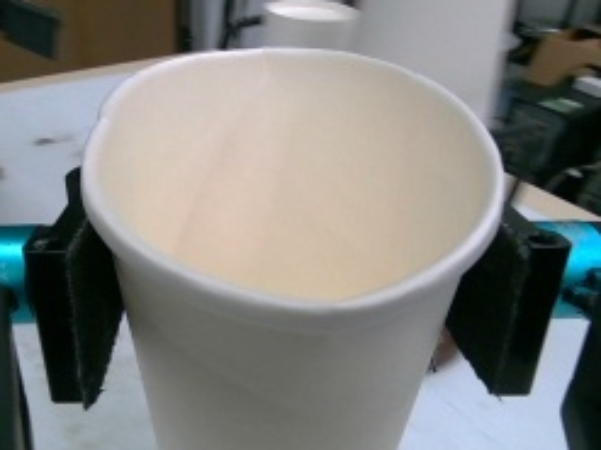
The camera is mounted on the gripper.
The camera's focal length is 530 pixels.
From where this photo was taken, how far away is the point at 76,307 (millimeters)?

75mm.

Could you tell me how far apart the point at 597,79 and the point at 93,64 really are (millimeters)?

1657mm.

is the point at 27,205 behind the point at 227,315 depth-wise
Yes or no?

Yes.

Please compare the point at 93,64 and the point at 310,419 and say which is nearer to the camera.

The point at 310,419.

